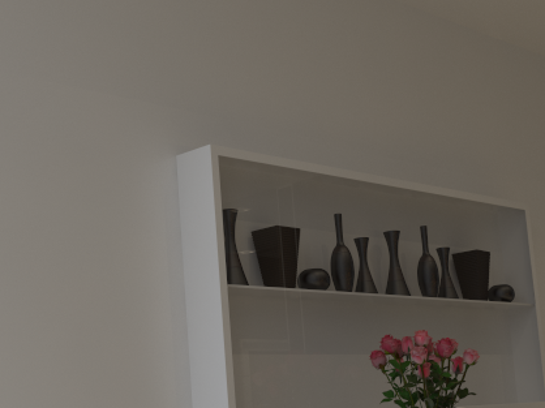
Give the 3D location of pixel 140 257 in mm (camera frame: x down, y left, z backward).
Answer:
(171, 418, -3709)

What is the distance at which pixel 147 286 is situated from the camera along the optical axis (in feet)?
12.2

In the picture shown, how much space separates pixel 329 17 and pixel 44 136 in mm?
1524

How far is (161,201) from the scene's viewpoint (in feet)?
12.5

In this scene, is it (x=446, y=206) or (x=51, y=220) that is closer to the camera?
(x=51, y=220)

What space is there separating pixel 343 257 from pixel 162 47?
0.97 meters

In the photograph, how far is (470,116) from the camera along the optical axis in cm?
525

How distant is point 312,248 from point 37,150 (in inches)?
40.9

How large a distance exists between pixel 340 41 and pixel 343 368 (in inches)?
54.5

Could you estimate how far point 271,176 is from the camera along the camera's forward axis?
3972 mm

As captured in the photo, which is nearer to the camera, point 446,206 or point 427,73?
point 446,206

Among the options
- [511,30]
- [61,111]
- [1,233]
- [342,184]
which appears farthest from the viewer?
[511,30]

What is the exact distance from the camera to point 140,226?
3736mm

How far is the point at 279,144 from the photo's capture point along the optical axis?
4.29m

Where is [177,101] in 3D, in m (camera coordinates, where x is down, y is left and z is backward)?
(-0.35, 0.32, -3.97)

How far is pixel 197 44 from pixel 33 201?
937 millimetres

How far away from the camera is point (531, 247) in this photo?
5.09 m

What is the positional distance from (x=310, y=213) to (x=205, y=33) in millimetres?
731

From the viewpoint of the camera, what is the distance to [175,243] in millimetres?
3827

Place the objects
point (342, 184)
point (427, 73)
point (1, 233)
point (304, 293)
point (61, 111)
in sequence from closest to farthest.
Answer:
point (1, 233) → point (61, 111) → point (304, 293) → point (342, 184) → point (427, 73)

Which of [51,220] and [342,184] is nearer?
[51,220]

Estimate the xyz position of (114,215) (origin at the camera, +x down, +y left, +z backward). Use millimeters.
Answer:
(39, 493, -3670)

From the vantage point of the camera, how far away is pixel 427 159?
4940 mm
